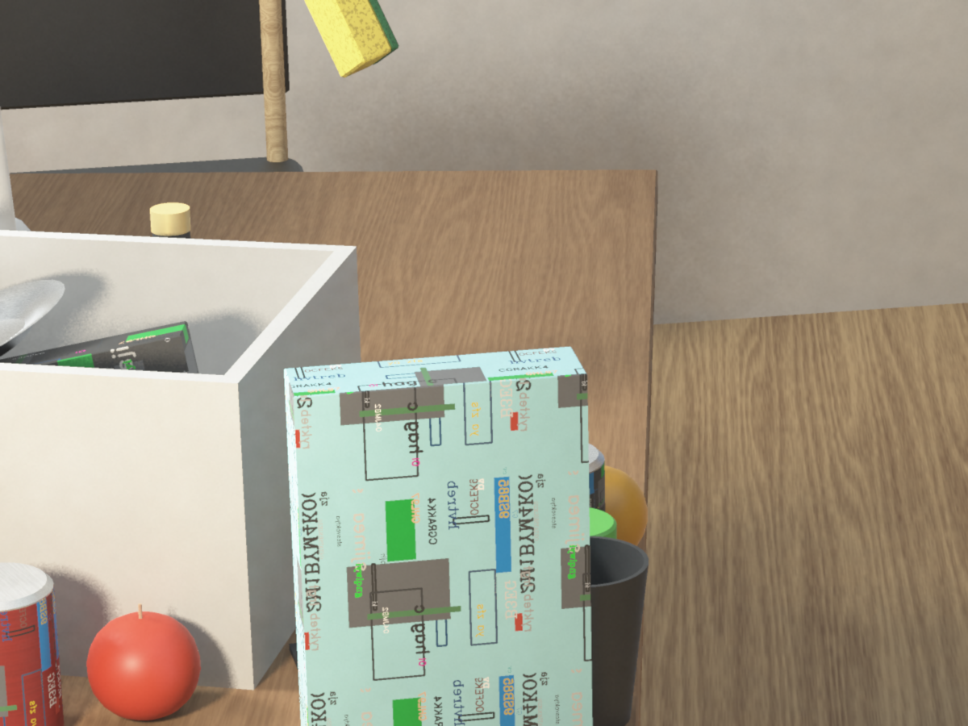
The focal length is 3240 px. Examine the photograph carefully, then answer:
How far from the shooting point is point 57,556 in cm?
218.1

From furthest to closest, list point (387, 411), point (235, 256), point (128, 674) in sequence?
1. point (235, 256)
2. point (128, 674)
3. point (387, 411)

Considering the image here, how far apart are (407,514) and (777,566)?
216.7 centimetres

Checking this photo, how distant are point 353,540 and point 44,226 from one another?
131.7cm

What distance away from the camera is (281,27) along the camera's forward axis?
4.165 m

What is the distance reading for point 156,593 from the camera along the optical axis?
2.174m

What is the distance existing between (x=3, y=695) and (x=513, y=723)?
33.1 centimetres

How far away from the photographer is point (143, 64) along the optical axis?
13.655 feet

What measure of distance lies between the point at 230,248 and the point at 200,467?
30.0 cm

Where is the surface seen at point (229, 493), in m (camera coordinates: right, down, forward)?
(-0.168, 0.086, 2.137)

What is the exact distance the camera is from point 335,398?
193.1 cm

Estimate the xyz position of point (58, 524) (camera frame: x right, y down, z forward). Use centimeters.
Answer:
(-28.6, 10.9, 217.3)

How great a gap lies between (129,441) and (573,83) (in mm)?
2765

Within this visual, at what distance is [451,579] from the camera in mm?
1982

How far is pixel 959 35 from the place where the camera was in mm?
4902

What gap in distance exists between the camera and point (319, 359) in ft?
7.543

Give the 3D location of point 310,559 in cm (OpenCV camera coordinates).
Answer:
(-10.5, 11.9, 196.3)

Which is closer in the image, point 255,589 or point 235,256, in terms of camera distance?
point 255,589

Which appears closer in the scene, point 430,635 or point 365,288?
point 430,635

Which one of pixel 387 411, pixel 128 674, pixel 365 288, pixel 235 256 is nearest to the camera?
pixel 387 411

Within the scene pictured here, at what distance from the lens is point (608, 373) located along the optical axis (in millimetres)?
2762

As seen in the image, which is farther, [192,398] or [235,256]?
[235,256]

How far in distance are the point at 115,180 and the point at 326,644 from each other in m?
1.449
